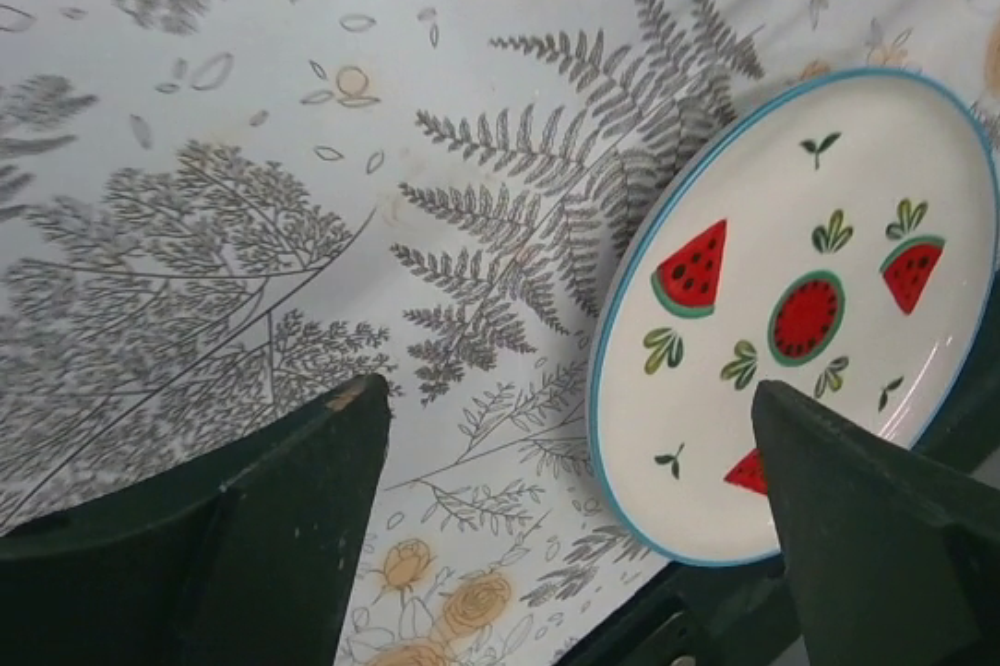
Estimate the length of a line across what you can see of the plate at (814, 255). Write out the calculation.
Physical size ≈ 20.0 cm
Edges: (645, 541), (938, 86)
Apparent size = √((938 − 645)² + (541 − 86)²) = 541 px
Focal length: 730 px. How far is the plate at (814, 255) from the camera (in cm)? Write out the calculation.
Distance = focal length × physical size ÷ apparent size = 730 × 20.0 ÷ 541 = 27.0 cm
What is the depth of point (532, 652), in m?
0.30
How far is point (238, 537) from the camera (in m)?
0.09
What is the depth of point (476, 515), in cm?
25.7
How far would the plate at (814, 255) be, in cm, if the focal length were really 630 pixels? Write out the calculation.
Distance = focal length × physical size ÷ apparent size = 630 × 20.0 ÷ 541 = 23.3 cm
